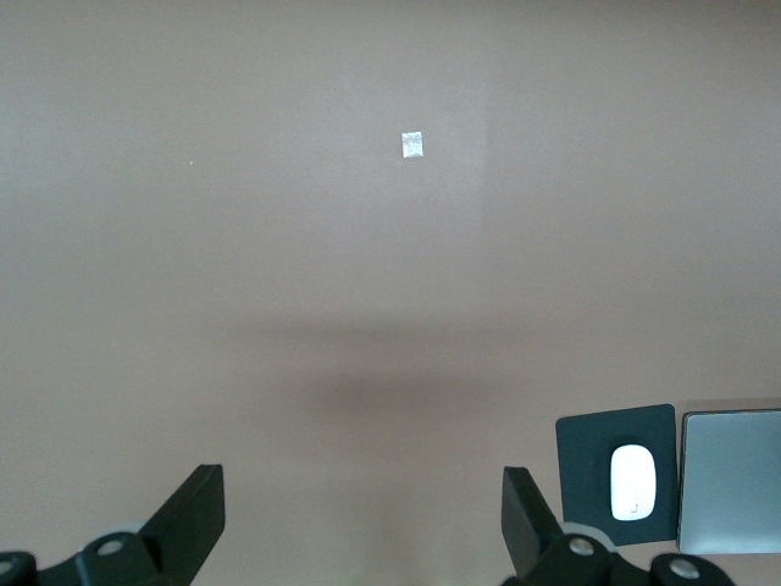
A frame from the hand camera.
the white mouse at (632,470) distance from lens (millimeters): 637
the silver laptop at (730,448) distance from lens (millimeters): 636
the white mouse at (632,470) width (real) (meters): 0.061
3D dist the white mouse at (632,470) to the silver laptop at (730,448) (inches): 5.4
